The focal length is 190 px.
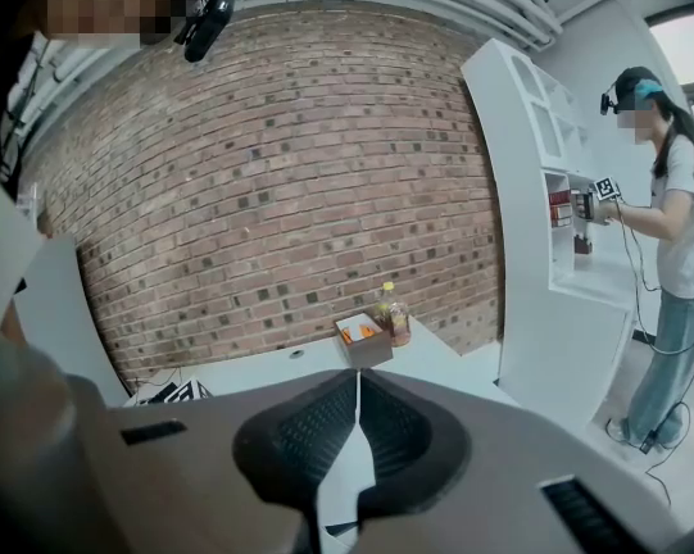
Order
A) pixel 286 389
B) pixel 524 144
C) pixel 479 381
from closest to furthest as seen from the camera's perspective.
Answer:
pixel 286 389
pixel 479 381
pixel 524 144

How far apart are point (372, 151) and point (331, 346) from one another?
0.768m

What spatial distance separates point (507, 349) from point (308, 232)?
122.3 centimetres

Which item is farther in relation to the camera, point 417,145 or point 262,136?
point 417,145

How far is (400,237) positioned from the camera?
761 millimetres

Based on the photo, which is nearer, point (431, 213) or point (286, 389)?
point (286, 389)

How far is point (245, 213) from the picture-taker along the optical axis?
25.90 inches

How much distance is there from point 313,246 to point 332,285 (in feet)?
0.540

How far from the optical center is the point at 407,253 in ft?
2.547

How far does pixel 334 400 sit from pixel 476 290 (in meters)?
1.030

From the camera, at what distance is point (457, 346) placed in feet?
2.971

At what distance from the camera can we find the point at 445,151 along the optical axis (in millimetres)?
727

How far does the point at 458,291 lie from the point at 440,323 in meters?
0.180

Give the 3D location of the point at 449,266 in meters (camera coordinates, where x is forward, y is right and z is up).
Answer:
(0.819, 0.472, 0.050)

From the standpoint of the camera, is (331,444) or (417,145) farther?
(417,145)

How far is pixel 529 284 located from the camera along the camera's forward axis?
673 millimetres

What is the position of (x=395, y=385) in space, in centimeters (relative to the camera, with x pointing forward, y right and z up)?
(8.6, 2.3, -5.3)

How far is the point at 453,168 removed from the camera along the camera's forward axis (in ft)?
2.447

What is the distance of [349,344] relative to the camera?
0.491 meters

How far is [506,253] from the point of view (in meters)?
0.773

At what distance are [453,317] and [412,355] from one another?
48.8 cm

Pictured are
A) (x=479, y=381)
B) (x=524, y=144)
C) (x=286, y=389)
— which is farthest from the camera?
(x=524, y=144)

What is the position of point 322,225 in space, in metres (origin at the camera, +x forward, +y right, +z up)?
(0.708, -0.092, 0.194)
